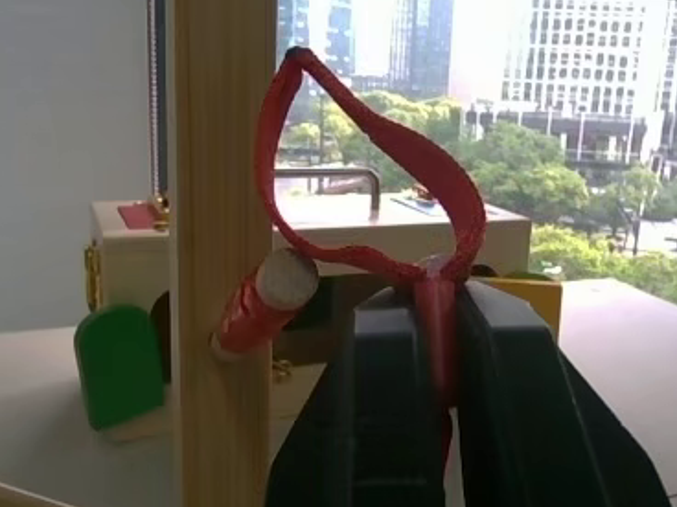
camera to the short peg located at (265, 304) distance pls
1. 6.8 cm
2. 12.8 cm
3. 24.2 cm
2
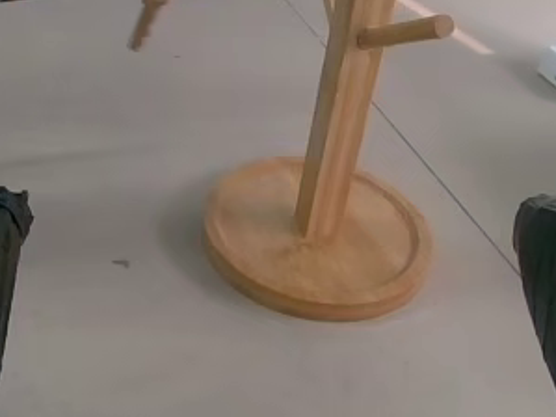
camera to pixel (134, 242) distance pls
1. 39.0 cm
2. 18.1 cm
1
